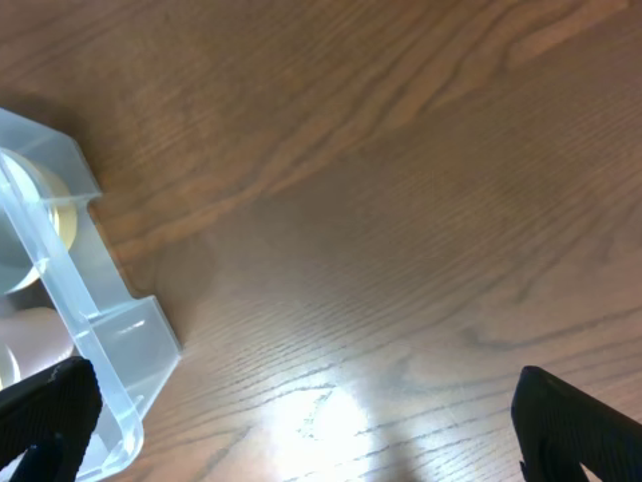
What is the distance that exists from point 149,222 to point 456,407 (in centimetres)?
32.0

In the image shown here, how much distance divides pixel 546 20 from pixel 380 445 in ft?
1.260

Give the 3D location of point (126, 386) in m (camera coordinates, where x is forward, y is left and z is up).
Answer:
(0.288, 0.133, -0.099)

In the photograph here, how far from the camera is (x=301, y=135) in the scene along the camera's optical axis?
369mm

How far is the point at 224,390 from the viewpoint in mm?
398

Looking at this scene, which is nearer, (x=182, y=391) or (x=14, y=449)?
(x=14, y=449)

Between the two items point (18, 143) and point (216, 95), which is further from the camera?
point (216, 95)

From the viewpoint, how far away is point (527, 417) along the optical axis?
0.092 m

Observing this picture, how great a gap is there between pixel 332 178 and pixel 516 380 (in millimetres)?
237

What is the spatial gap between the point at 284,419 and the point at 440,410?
141 millimetres

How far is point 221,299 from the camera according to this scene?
388mm

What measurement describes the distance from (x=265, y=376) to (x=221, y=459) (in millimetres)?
94

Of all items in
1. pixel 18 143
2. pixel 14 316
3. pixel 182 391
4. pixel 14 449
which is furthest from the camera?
pixel 182 391

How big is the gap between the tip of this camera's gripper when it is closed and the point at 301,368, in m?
0.308

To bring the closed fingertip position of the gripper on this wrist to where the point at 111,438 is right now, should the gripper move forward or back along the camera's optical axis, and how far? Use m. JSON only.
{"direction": "forward", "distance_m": 0.215}

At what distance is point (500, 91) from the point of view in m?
0.358

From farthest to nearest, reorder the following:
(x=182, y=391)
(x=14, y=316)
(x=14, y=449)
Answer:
(x=182, y=391) > (x=14, y=316) > (x=14, y=449)

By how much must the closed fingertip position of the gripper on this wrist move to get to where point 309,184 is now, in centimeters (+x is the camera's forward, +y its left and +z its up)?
(27.8, 0.5, 8.3)

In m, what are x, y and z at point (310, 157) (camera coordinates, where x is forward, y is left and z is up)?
(0.371, 0.009, 0.071)

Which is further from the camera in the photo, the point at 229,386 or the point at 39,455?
the point at 229,386

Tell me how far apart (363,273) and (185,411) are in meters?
0.212

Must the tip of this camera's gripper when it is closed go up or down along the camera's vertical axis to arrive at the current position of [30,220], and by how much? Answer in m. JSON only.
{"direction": "up", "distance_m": 0.047}

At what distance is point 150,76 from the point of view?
369mm

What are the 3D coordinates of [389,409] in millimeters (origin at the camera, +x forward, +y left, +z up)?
(392, -61, -150)

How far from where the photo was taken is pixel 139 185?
1.248 ft

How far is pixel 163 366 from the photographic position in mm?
364

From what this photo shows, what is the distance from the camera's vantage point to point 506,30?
352 millimetres
